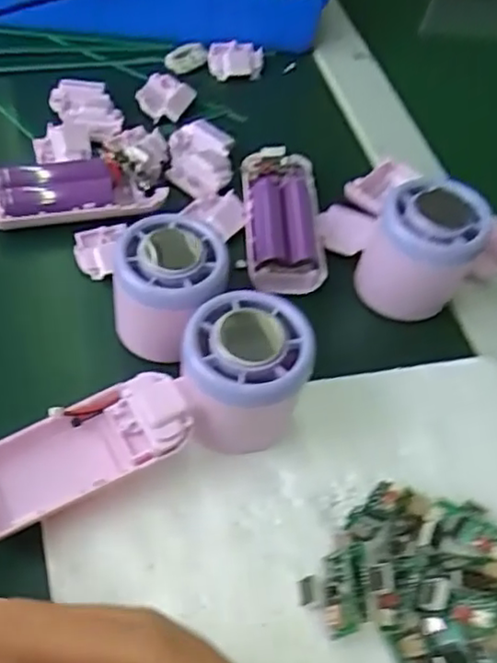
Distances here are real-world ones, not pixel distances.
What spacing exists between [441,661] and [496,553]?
0.060 m

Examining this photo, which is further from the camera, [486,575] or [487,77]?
[487,77]

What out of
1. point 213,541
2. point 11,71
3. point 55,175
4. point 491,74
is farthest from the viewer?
point 491,74

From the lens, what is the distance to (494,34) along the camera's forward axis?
26.86 inches

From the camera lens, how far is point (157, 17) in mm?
506

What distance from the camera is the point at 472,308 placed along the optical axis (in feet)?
1.277

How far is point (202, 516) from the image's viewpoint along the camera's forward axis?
27.9cm

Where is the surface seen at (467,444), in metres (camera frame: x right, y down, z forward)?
(0.107, 0.060, 0.327)

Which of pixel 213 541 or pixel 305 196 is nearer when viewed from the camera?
pixel 213 541

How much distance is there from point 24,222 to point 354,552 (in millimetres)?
266

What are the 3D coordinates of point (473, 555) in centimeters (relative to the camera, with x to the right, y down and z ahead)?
(9.9, 10.2, 28.3)

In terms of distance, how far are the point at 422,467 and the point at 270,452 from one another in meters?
0.074

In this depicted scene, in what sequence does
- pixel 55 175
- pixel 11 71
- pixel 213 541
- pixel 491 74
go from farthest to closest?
pixel 491 74, pixel 11 71, pixel 55 175, pixel 213 541

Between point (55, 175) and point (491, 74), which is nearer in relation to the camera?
point (55, 175)

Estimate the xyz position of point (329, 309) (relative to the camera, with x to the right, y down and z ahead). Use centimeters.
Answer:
(4.7, -0.8, 41.4)

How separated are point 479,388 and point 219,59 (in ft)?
1.003

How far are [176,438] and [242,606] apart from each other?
0.257 ft

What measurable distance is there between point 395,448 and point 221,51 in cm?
33.7

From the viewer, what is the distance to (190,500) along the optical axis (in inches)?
11.16

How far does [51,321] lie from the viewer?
1.359ft

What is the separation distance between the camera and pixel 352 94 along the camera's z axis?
56.5 centimetres

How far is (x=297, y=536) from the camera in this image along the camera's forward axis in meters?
0.281

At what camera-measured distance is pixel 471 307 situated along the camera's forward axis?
39.0 centimetres
